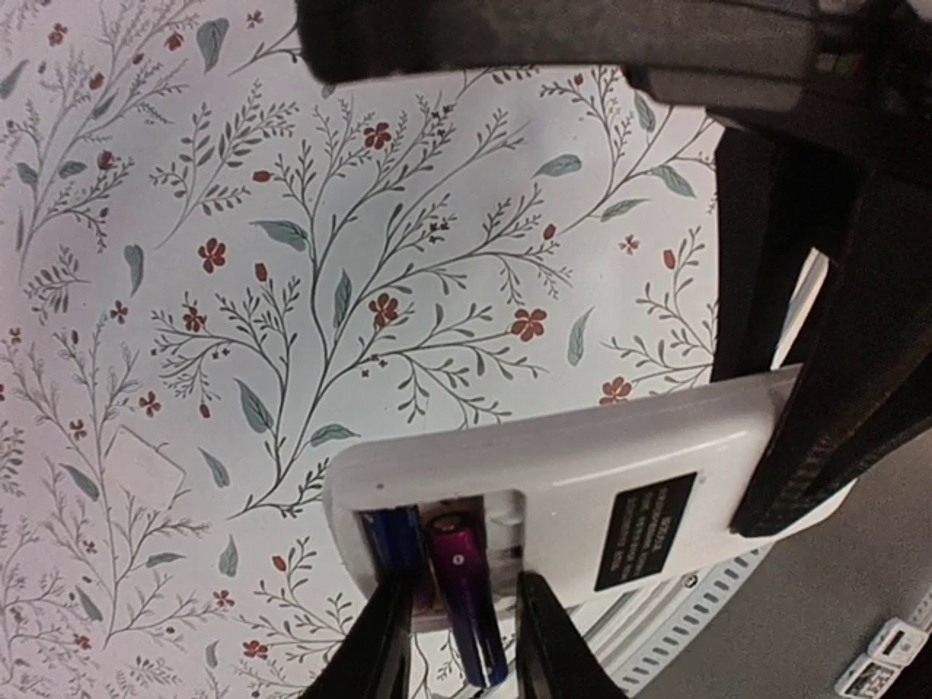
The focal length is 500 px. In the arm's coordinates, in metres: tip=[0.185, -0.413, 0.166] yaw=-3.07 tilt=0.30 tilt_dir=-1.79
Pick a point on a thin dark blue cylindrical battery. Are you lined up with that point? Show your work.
Thin dark blue cylindrical battery: at (455, 538)
Spot straight below the gripper: (463, 598)
Error right in the image ≈ -0.002 m
Error up in the image ≈ 0.018 m
Image right, in the arm's axes = (cos(yaw), sin(yaw)) = (cos(-3.07), sin(-3.07)) = (-0.997, -0.072)
Image up, in the arm's axes = (-sin(yaw), cos(yaw)) = (0.072, -0.997)
Move = error right × image right + error up × image up = -0.002 × (-0.997, -0.072) + 0.018 × (0.072, -0.997) = (0.003, -0.018) m
Target = tip + move = (0.185, -0.413) + (0.003, -0.018) = (0.188, -0.431) m
Distance to move = √(0.003² + (-0.018)²) = 0.018 m
Lined up (within 0.02 m)? 0.018 < 0.02, so yes
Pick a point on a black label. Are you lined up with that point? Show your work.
Black label: at (645, 513)
Spot straight below the gripper: (463, 598)
Error right in the image ≈ 0.034 m
Error up in the image ≈ 0.021 m
Image right, in the arm's axes = (cos(yaw), sin(yaw)) = (cos(-3.07), sin(-3.07)) = (-0.997, -0.072)
Image up, in the arm's axes = (-sin(yaw), cos(yaw)) = (0.072, -0.997)
Move = error right × image right + error up × image up = 0.034 × (-0.997, -0.072) + 0.021 × (0.072, -0.997) = (-0.032, -0.023) m
Target = tip + move = (0.185, -0.413) + (-0.032, -0.023) = (0.153, -0.436) m
Distance to move = √((-0.032)² + (-0.023)²) = 0.039 m
Lined up (within 0.02 m)? 0.039 ≥ 0.02, so no
